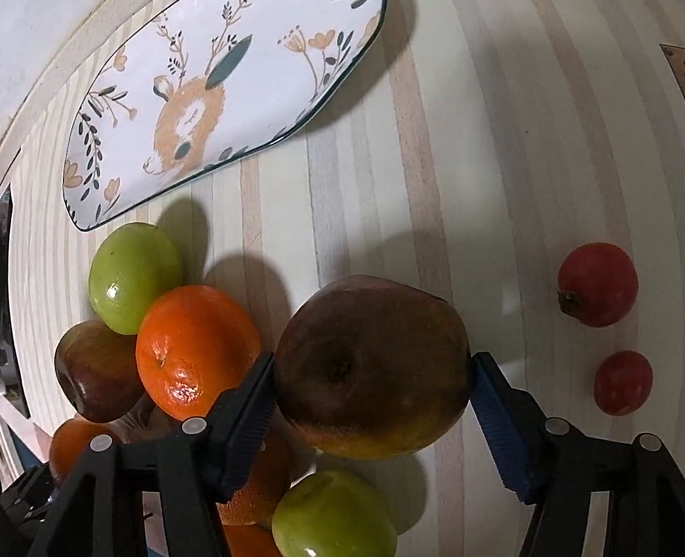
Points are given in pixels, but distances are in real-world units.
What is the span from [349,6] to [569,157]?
12.8 cm

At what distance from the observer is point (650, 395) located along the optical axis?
100 mm

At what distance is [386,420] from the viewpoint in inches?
3.32

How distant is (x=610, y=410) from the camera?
96 millimetres

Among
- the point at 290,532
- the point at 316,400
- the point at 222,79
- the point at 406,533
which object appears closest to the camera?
the point at 316,400

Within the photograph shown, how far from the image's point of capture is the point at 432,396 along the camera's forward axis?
0.286 ft

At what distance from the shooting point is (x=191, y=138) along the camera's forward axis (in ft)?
0.575

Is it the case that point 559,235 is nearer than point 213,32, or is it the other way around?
point 559,235

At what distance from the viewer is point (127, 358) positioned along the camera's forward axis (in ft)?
0.564

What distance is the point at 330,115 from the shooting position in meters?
0.152

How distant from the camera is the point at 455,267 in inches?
5.25

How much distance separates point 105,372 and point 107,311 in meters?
0.040

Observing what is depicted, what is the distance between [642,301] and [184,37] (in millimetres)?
311

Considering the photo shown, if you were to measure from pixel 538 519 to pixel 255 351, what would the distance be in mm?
123

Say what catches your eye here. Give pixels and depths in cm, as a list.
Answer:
- white oval deer-print plate (220, 84): 16.8 cm
- mandarin (192, 346): 12.6 cm
- green apple (134, 274): 14.5 cm
- dark red apple (95, 369): 15.2 cm
- dark brownish apple (371, 363): 8.7 cm
- striped table (488, 168): 12.7 cm

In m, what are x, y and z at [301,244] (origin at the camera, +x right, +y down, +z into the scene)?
(-0.019, -0.015, 0.157)

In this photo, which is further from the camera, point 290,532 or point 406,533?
point 406,533

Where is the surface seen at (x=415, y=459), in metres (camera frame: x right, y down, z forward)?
(0.031, 0.083, 0.140)
